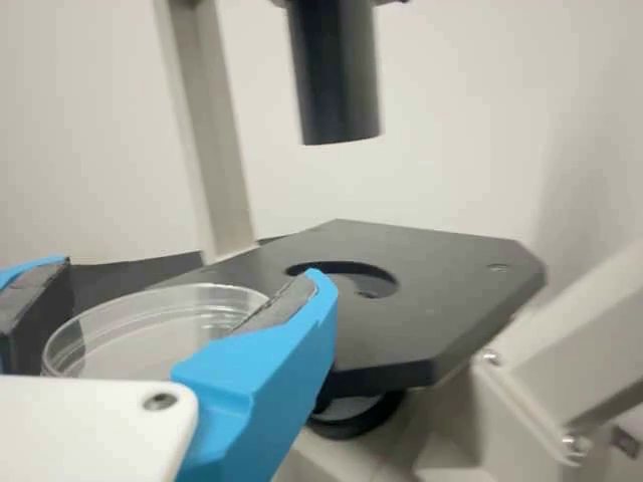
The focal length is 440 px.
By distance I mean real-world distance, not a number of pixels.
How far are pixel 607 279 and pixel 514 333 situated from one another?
39 mm

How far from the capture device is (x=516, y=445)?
6.76 inches

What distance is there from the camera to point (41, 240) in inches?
38.24

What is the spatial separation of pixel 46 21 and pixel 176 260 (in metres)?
0.510

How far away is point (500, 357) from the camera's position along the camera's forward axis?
0.577 feet

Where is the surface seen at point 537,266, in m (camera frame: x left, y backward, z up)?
(-0.106, -0.213, -0.012)

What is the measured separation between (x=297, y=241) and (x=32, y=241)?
0.884 metres

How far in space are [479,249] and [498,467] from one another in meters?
0.110

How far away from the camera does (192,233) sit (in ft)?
3.279

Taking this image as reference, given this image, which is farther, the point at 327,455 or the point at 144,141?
the point at 144,141

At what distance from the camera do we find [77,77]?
87.1cm

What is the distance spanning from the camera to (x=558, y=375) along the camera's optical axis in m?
0.160

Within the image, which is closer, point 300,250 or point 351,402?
point 351,402

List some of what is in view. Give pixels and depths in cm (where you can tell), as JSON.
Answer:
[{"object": "stage", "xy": [422, 291], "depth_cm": 21.4}, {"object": "dish", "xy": [152, 321]}]

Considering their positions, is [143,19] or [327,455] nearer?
[327,455]

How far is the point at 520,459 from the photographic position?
17.2 centimetres

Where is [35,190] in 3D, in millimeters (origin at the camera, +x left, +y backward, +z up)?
(596, -935, 109)

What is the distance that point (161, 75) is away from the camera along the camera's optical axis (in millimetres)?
884
